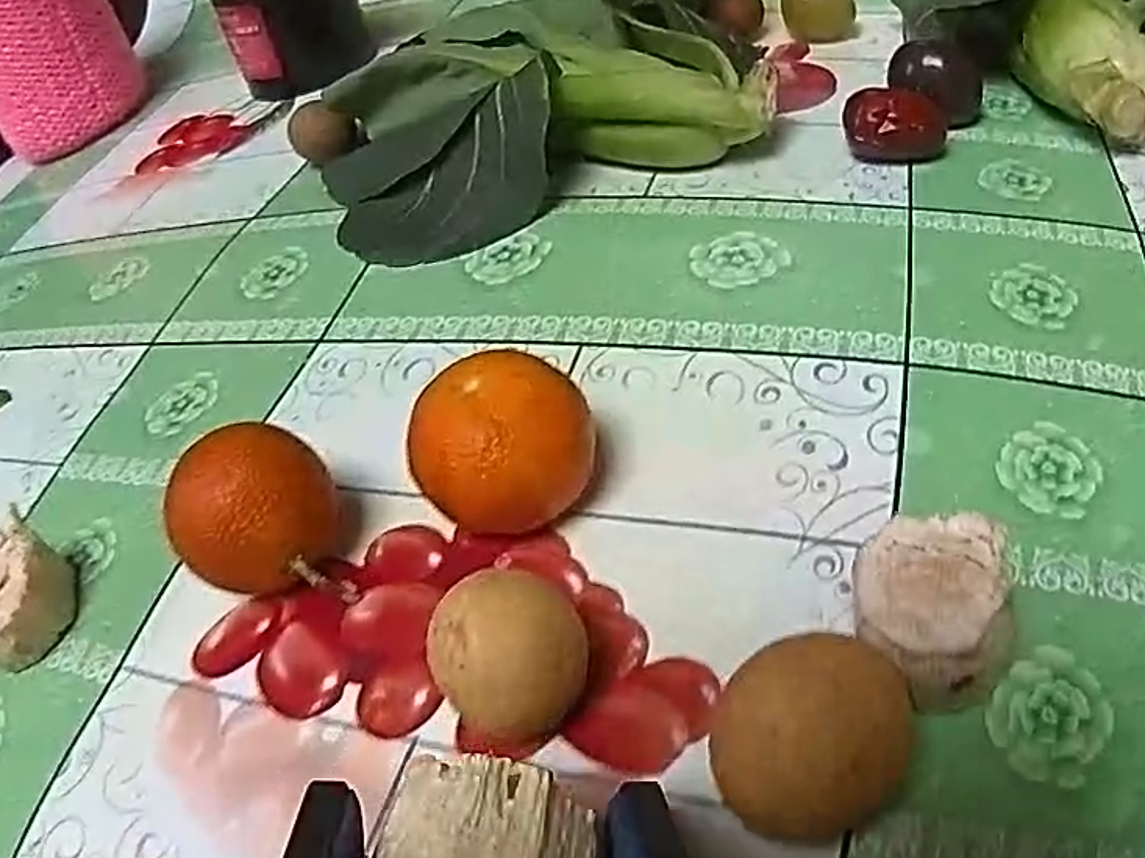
- As seen in the photo, which lies farther from the camera: the orange at (497, 429) or the brown round fruit at (809, 732)?
Options: the brown round fruit | the orange
- the orange
- Find the true width of the orange at (497, 429).
Options: 1.3 inches | 1.9 inches
- 1.3 inches
